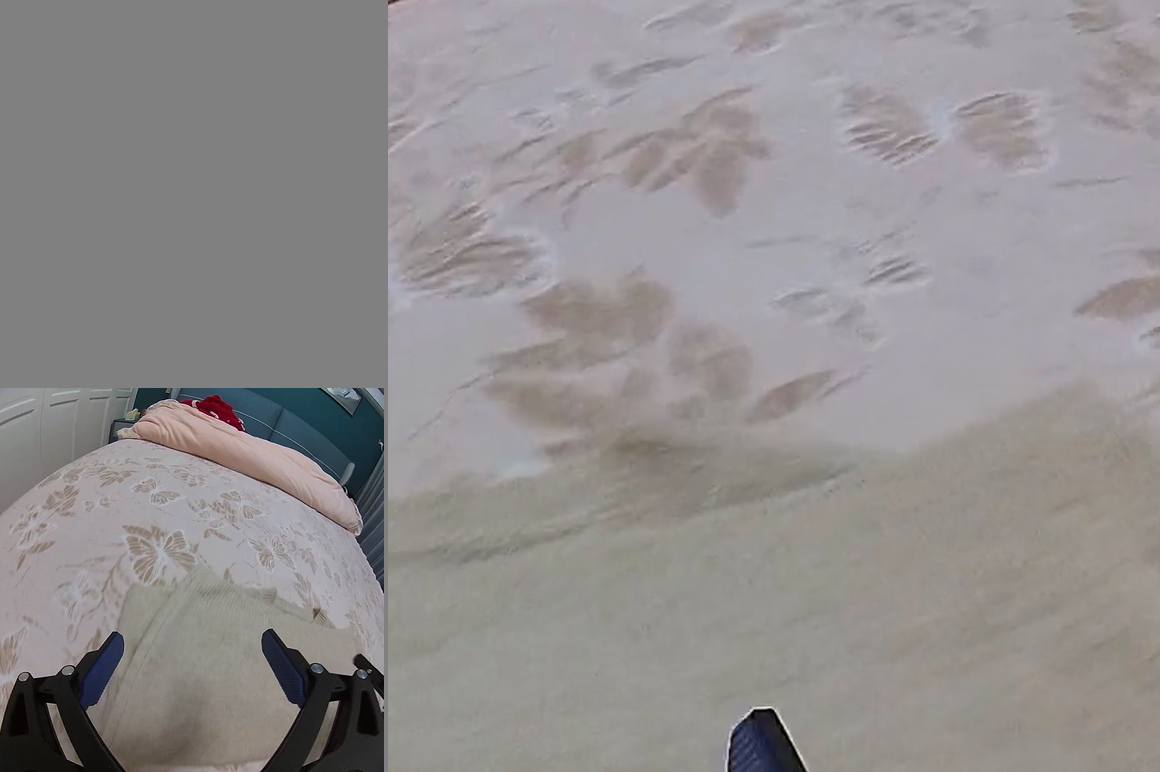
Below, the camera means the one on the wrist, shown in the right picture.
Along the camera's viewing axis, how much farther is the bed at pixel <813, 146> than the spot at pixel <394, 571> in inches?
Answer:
7.4 in
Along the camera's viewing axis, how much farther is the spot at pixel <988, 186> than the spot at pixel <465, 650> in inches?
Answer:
7.0 in
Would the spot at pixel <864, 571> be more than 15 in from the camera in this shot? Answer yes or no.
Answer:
no
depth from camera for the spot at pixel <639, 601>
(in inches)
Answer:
9.1 in
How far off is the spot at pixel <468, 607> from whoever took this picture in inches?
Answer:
9.1 in
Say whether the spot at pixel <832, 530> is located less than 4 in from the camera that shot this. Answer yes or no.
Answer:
no
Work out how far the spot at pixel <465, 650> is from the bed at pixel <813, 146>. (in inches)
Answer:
12.1 in
